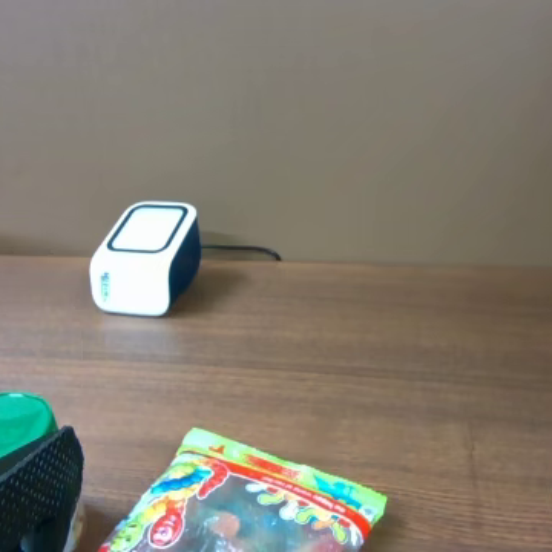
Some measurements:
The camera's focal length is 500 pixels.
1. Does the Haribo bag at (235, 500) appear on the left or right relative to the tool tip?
Looks like left.
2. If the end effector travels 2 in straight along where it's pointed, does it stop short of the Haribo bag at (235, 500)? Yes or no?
Yes.
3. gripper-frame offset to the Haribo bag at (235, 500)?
Move the gripper 1.8 in to the left, 5.8 in down and 4.7 in forward.
